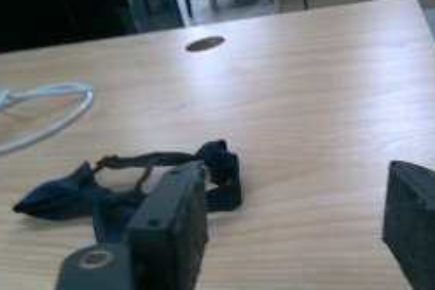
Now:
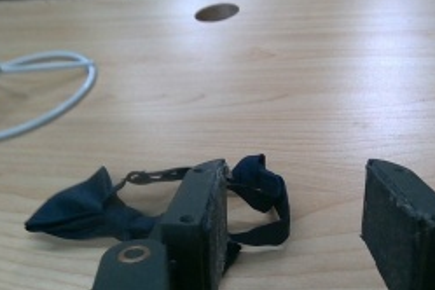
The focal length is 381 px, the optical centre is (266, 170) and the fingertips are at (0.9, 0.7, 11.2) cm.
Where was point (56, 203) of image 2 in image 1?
[41, 189]
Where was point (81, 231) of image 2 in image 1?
[60, 210]
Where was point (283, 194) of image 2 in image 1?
[235, 166]
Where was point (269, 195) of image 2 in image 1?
[223, 167]
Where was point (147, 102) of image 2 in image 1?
[135, 115]
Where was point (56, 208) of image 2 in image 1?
[40, 192]
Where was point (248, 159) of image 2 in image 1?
[210, 144]
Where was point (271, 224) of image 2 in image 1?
[221, 188]
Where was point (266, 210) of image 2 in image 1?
[223, 182]
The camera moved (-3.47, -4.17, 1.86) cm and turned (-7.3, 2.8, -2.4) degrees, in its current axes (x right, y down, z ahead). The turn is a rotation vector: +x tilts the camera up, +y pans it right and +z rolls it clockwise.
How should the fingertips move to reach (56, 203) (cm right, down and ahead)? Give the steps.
Match in image 1: (41, 189)
Lens distortion: small
Corrected for the turn = (41, 189) rotated by (7.3, -2.8, 2.4) degrees = (15, 130)
Parallax in y = 130 − 203 = -73 px
Pixels from centre = 130 − 170 = -40 px
Depth = (focal length × move down − pixels from centre × move ahead) ÷ parallax = (381 × (-4.17) − (-40) × 1.86) ÷ (-73) = (-1588.77 − (-74.4)) ÷ (-73) = -1514.37 ÷ (-73) = 20.7 cm
Right of the camera = (x − centre x) × depth ÷ focal length = (56 − 266) × 20.7 ÷ 381 = -11.4 cm
Down from the camera = (y − centre y) × depth ÷ focal length = (203 − 170) × 20.7 ÷ 381 = 1.8 cm
From the fingertips = (right, down, depth) − fingertips = (-11.4, 1.8, 20.7) − (0.9, 0.7, 11.2) = (-12.3, 1.1, 9.5) cm
Would closing now pinch that exact spot? no
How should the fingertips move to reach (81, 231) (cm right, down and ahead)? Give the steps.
Match in image 1: (60, 210)
Lens distortion: small
Corrected for the turn = (60, 210) rotated by (7.3, -2.8, 2.4) degrees = (36, 152)
Parallax in y = 152 − 231 = -79 px
Pixels from centre = 152 − 170 = -18 px
Depth = (focal length × move down − pixels from centre × move ahead) ÷ parallax = (381 × (-4.17) − (-18) × 1.86) ÷ (-79) = (-1588.77 − (-33.48)) ÷ (-79) = -1555.29 ÷ (-79) = 19.7 cm
Right of the camera = (x − centre x) × depth ÷ focal length = (81 − 266) × 19.7 ÷ 381 = -9.6 cm
Down from the camera = (y − centre y) × depth ÷ focal length = (231 − 170) × 19.7 ÷ 381 = 3.2 cm
From the fingertips = (right, down, depth) − fingertips = (-9.6, 3.2, 19.7) − (0.9, 0.7, 11.2) = (-10.5, 2.5, 8.5) cm
Would closing now pinch that exact spot? no
